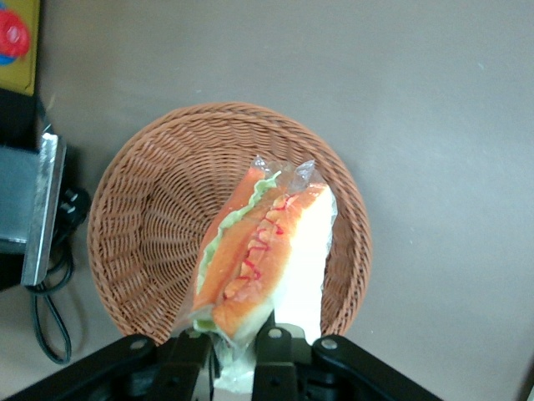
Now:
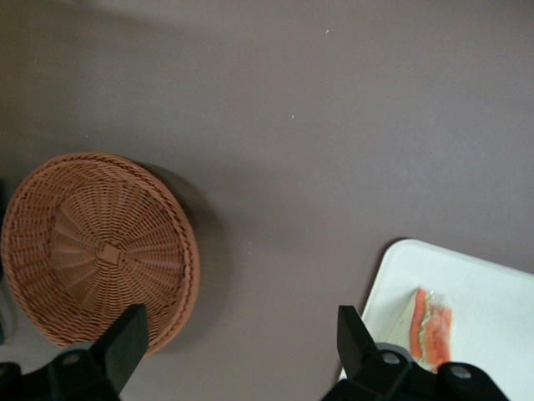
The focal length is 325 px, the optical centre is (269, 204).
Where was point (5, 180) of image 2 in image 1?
[84, 148]
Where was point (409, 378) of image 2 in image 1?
on the gripper
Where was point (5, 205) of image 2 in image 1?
[82, 181]
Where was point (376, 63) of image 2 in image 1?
out of view
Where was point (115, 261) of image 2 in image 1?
hidden
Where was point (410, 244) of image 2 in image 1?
out of view
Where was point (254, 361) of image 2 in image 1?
hidden
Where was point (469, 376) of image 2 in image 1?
on the gripper
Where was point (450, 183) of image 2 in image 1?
out of view
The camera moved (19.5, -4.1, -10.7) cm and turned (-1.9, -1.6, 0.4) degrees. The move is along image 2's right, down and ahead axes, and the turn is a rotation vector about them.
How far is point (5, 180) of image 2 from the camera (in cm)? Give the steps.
Same point in image 1: (84, 148)
Lens distortion: small
Corrected for the turn = (84, 148) rotated by (1.9, 1.6, -0.4) degrees = (94, 139)
Disparity in x = 94 - 5 = 89 px
Pixels from centre = 94 - 269 = -175 px
Depth = (focal length * move right - pixels from centre * move ahead) / disparity = (325 * 19.5 - (-175) * (-10.7)) / 89 = (6337.5 - 1872.5) / 89 = 4465 / 89 = 50.2 cm
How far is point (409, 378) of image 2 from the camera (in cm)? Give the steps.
Same point in image 1: it moves with the camera, so can't triangulate
Depth by eye: about 9.7 cm
